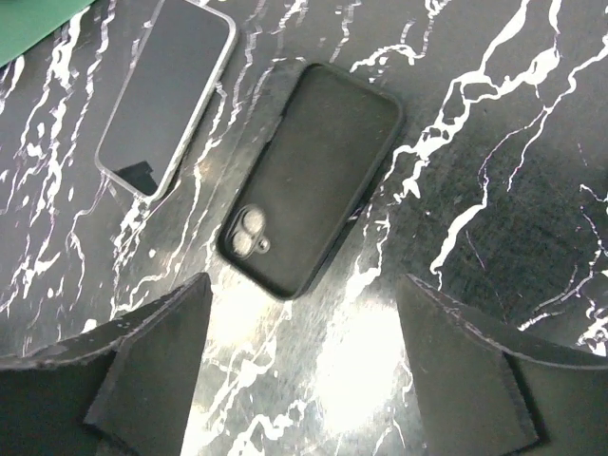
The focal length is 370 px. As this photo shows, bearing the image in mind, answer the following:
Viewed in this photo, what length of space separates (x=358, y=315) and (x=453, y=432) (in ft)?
0.500

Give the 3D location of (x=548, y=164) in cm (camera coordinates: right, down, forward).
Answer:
(13.5, -3.8, 20.6)

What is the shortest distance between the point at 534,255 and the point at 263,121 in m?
0.192

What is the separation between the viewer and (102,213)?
0.316m

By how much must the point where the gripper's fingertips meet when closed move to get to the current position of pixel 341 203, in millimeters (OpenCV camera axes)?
(24, -38, 96)

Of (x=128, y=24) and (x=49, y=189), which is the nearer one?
(x=128, y=24)

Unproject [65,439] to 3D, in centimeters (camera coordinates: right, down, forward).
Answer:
(-4.2, 3.6, 6.3)

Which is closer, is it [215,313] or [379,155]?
[379,155]

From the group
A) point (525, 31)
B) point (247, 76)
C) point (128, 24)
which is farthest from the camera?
point (128, 24)

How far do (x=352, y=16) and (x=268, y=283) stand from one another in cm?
18.7

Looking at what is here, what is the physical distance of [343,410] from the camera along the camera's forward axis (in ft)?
0.823

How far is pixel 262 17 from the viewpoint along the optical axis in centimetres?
26.0

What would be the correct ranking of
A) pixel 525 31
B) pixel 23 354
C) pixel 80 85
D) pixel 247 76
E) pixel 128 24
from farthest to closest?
pixel 23 354 > pixel 80 85 > pixel 128 24 > pixel 247 76 > pixel 525 31

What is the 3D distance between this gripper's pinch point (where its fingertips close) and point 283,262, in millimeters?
112

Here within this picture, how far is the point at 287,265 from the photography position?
0.259 meters

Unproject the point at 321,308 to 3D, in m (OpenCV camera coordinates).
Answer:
(0.009, 0.052, 0.253)

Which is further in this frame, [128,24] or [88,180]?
[88,180]

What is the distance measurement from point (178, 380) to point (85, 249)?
0.871 feet

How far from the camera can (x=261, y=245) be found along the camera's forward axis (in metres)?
0.266

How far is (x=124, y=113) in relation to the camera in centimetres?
29.3

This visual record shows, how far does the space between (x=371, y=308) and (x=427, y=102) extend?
0.438 ft

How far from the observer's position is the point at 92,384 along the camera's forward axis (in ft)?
0.223

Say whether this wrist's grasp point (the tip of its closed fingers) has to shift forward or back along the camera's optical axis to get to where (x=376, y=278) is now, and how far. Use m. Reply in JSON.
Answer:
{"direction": "forward", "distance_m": 0.091}

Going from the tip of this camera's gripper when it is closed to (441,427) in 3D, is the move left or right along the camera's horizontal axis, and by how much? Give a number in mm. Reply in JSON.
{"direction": "right", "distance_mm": 38}

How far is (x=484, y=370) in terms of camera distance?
0.076 m

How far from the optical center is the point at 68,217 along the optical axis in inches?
12.97
